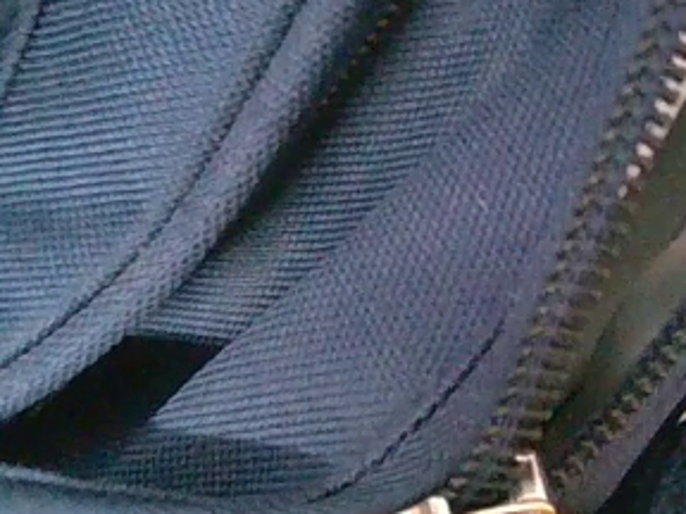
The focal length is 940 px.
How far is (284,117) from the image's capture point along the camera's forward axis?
0.107 metres

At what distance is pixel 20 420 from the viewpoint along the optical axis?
0.120m

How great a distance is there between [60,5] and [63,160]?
0.059 ft

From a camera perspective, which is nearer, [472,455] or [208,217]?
[472,455]

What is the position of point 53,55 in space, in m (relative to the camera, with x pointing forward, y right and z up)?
(0.116, -0.033, 0.023)

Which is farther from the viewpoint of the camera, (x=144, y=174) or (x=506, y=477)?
(x=144, y=174)

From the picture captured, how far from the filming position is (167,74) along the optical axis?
4.39 inches

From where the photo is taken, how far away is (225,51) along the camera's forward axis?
109 mm

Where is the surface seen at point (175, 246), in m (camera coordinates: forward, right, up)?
(0.111, -0.019, 0.001)

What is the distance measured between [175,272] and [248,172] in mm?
14

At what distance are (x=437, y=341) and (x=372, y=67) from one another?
34mm

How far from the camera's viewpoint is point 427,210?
10.0cm

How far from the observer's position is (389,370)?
98 millimetres

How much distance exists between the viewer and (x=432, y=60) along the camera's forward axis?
4.19 inches

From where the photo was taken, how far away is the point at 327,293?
103 mm

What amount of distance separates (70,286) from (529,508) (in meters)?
0.061

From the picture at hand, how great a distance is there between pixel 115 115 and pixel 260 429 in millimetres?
40

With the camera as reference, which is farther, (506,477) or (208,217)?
(208,217)

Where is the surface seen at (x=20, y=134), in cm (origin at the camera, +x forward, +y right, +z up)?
(11.8, -3.7, 1.4)

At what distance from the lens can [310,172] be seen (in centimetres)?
11.1

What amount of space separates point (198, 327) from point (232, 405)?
0.039ft
